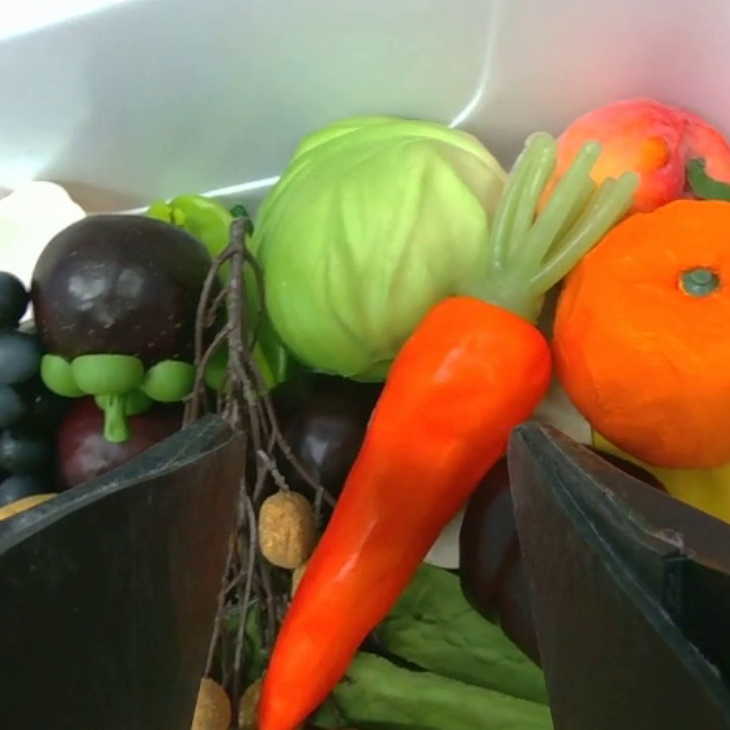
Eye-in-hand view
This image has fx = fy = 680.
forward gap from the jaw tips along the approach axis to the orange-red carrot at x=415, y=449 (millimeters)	20
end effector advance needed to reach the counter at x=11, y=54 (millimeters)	Not in frame
